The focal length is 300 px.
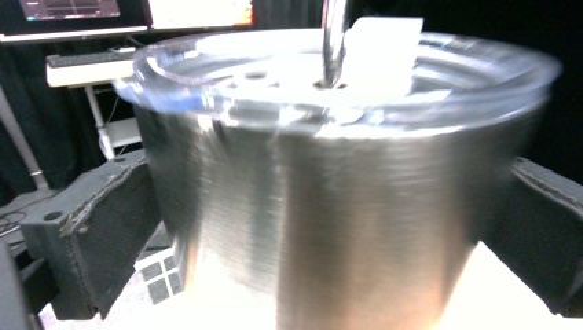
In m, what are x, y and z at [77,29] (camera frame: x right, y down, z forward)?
(-0.977, -0.621, 1.356)

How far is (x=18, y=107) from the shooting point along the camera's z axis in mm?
1489

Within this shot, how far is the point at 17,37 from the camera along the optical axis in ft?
4.091

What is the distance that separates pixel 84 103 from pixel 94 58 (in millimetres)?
447

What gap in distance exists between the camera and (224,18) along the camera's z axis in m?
1.601

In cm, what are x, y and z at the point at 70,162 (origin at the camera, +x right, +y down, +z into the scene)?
(-128.5, -0.9, 173.0)

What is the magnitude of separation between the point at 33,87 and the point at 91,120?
0.976 feet

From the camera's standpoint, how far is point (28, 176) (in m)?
1.674

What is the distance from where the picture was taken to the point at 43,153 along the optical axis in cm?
162.9

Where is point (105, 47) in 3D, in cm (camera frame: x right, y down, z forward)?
(-93.9, -59.4, 149.8)

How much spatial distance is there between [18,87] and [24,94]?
3.7cm

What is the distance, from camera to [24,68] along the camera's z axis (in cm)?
144.6

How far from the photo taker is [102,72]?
3.879 feet

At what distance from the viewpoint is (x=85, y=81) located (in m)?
1.093

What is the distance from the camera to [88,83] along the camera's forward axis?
3.603ft
